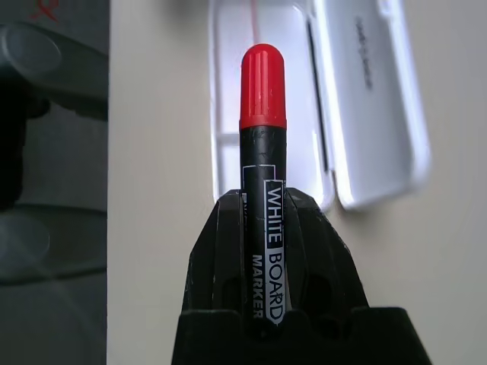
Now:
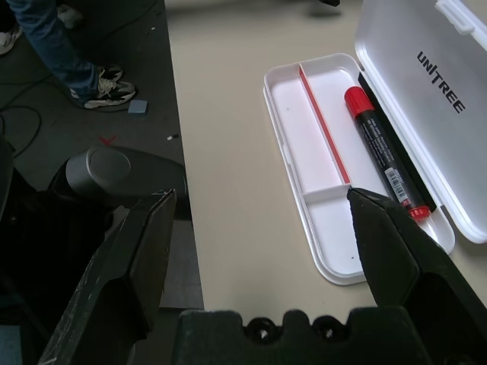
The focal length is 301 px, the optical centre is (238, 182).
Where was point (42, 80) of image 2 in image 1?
out of view
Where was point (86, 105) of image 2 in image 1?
out of view
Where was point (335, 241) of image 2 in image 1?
[237, 182]
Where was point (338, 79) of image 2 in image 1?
[290, 16]
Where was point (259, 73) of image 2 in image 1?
out of view
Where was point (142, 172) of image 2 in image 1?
[74, 66]
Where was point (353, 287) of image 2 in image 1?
hidden
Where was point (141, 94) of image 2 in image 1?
out of view
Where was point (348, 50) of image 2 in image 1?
out of view
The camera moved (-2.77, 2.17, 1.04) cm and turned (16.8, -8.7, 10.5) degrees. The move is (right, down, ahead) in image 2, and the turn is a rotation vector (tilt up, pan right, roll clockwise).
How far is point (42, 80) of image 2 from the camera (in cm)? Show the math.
In image 1: out of view, so can't triangulate
Estimated depth ≈ 158.2 cm
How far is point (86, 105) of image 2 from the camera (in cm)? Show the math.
In image 1: out of view, so can't triangulate
Estimated depth ≈ 139.0 cm
